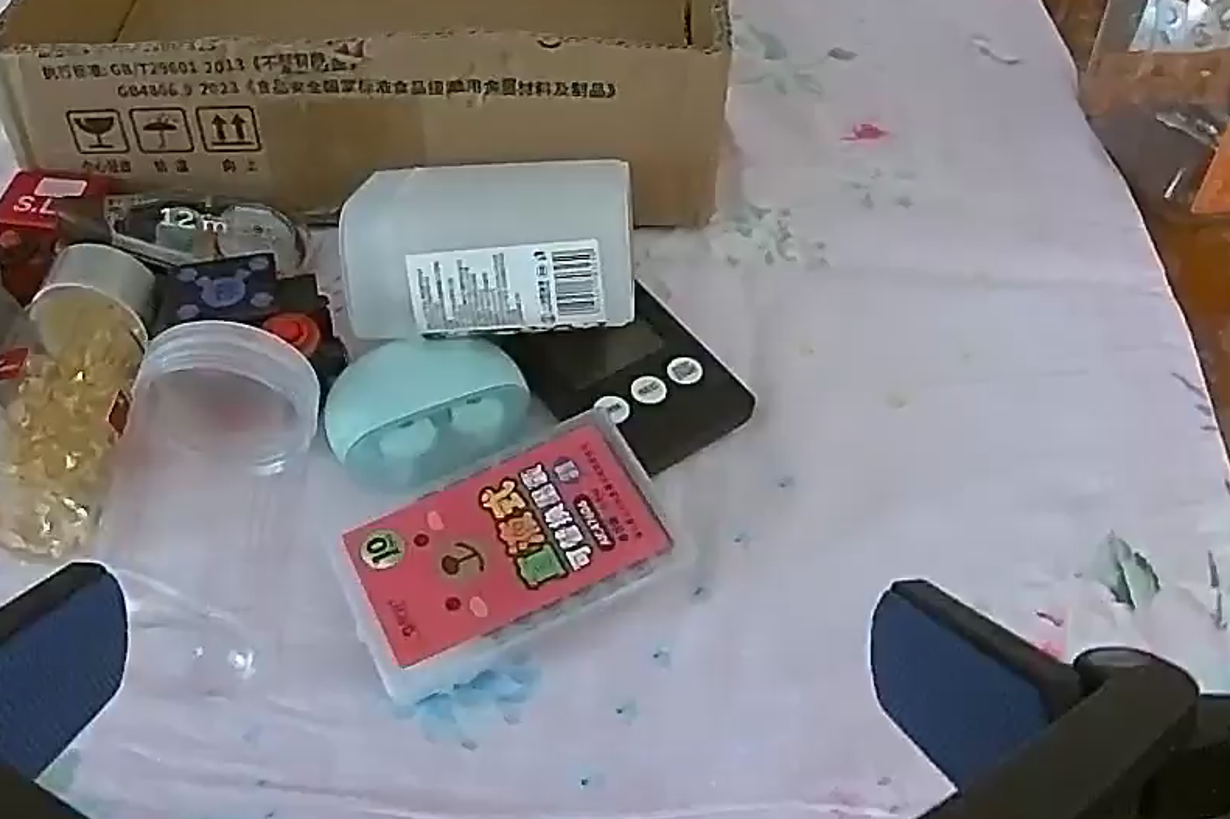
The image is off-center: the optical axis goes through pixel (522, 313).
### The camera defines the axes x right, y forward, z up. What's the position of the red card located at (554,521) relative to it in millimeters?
(14, 304, -55)

